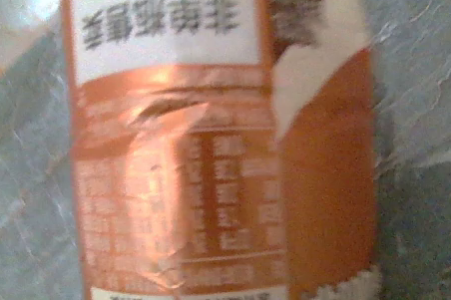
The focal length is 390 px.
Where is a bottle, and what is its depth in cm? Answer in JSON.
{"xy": [219, 63], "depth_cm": 5.8}
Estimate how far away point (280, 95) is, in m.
0.060
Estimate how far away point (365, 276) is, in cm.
6.9
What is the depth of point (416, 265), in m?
0.094
